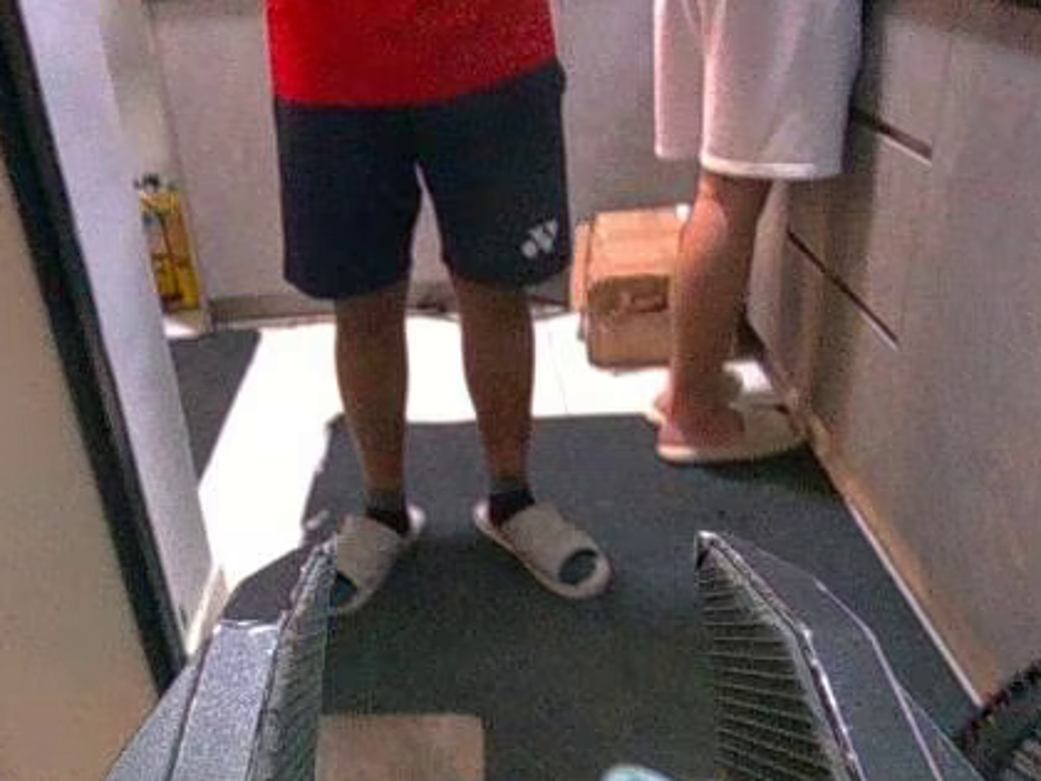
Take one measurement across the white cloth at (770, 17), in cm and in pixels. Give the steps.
Physical size: about 26.6 cm
Edge pixels: (655, 17), (858, 17)
Size in the image = 858 - 655 = 203 px
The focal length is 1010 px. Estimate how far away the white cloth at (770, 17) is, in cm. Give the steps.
Depth = focal length * physical size / size in the image = 1010 * 26.6 / 203 = 132.3 cm
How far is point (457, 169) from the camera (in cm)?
116.8
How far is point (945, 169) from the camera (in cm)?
117.3
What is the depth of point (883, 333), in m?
1.366
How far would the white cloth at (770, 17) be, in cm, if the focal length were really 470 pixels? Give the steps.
Depth = focal length * physical size / size in the image = 470 * 26.6 / 203 = 61.6 cm
